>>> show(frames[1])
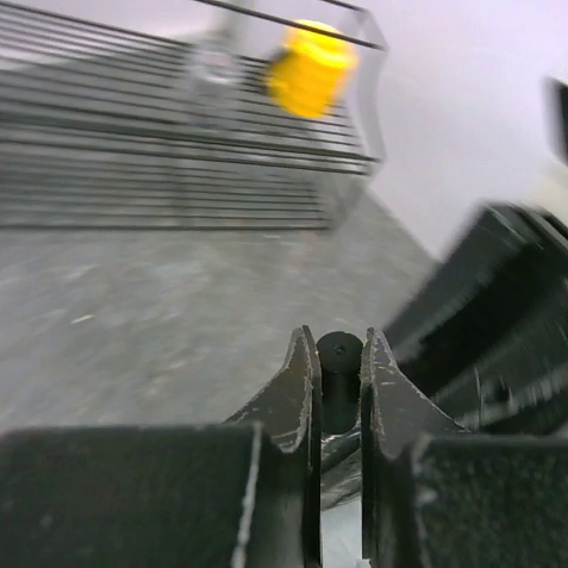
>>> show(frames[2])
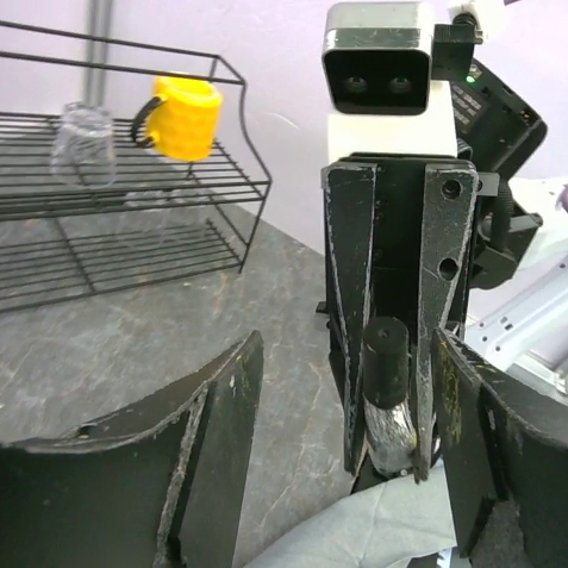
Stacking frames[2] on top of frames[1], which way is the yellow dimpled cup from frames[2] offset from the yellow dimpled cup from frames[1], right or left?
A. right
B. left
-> B. left
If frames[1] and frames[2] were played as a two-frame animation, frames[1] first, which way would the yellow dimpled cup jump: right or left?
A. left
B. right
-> A. left
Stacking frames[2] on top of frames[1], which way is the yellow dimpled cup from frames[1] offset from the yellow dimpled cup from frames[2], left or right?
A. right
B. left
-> A. right
